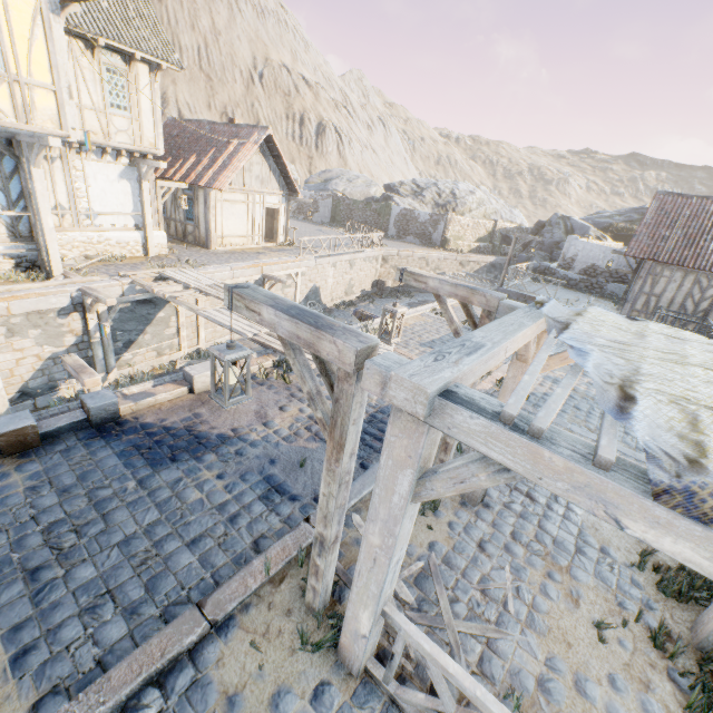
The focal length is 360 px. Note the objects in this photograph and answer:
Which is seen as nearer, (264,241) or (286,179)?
(286,179)

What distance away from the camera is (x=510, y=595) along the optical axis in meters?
4.06

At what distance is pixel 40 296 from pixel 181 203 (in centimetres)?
878

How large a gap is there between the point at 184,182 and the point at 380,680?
805 inches

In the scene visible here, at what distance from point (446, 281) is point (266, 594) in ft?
13.6

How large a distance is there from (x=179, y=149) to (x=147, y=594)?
21.7m

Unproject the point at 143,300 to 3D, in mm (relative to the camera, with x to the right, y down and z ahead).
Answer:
(-7396, -1950, 12359)

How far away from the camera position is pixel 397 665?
119 inches

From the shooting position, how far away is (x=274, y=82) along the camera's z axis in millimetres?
64688

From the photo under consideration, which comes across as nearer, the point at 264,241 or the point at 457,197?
the point at 264,241

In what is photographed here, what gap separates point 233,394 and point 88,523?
8.51 ft

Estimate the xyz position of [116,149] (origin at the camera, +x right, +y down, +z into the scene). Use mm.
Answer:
(-9002, -7749, 13367)

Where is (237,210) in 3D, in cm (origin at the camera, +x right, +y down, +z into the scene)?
(-630, -778, 1894)

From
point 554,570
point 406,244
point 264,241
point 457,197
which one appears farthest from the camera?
point 457,197

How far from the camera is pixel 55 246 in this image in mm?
10617

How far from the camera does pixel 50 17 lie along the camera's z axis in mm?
8258

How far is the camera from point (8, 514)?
407 cm

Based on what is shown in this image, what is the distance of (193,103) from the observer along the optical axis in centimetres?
5491

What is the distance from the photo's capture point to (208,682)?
301 cm

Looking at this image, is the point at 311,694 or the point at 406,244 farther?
the point at 406,244

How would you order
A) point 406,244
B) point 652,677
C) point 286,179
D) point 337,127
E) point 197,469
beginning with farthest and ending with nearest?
point 337,127 → point 406,244 → point 286,179 → point 197,469 → point 652,677

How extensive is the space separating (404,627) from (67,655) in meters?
2.88

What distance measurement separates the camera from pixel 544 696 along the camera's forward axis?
3260 millimetres
